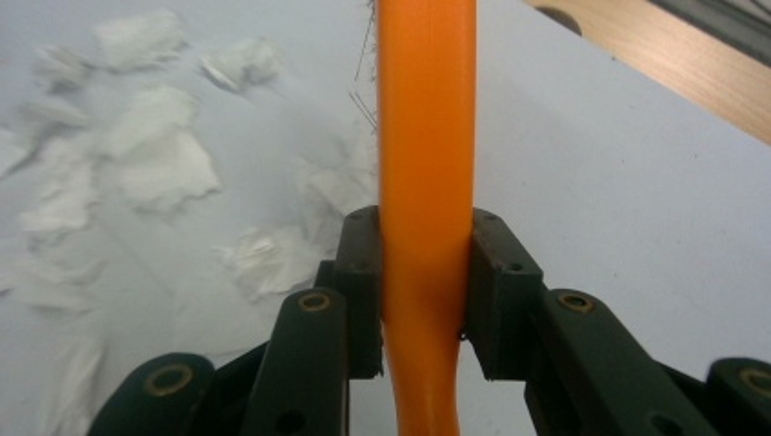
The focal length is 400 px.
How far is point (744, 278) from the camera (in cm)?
21.5
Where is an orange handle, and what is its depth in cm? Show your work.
Position in the image: (426, 28)
Endpoints: (380, 218), (470, 218)
Span in the image = 470 − 380 = 90 px
True span ≈ 2.0 cm
Distance = focal length × true span ÷ span in the image = 400 × 2.0 ÷ 90 = 8.9 cm
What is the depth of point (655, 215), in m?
0.226
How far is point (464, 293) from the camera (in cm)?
9.4
